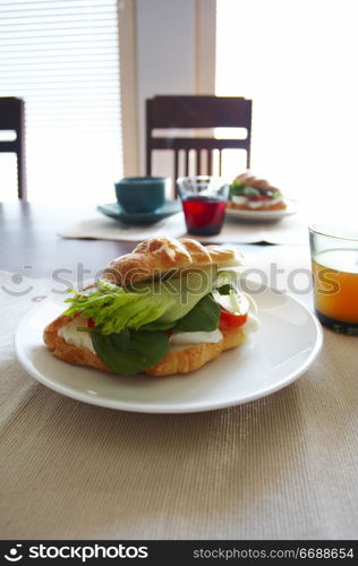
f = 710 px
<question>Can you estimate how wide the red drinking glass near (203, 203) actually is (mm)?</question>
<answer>77 mm</answer>
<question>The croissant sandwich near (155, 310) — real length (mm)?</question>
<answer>151 mm</answer>
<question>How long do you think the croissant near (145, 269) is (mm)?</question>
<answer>163 mm</answer>
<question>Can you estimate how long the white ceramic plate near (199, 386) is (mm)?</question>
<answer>213 mm</answer>
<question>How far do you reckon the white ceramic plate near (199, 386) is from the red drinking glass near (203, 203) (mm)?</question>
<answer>427 mm</answer>
